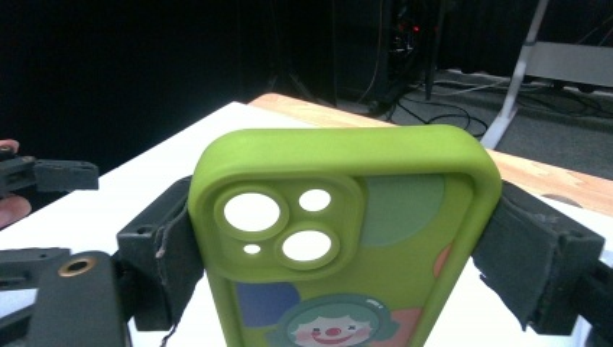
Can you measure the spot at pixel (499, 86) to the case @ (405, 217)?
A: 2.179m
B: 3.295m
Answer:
A
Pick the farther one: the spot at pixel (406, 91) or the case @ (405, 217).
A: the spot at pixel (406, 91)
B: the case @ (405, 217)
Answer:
A
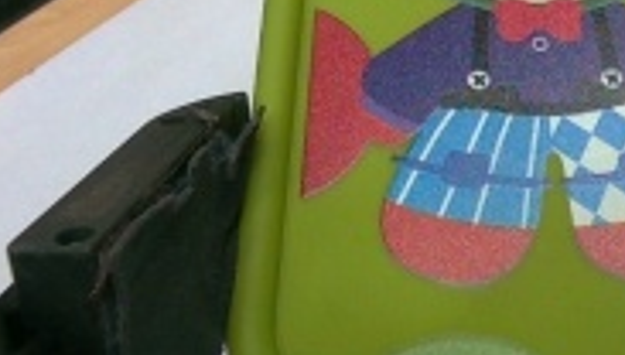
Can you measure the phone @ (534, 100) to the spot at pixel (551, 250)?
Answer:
0.019m
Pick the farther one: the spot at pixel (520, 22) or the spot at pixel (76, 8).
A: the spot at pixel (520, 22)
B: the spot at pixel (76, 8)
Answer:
B
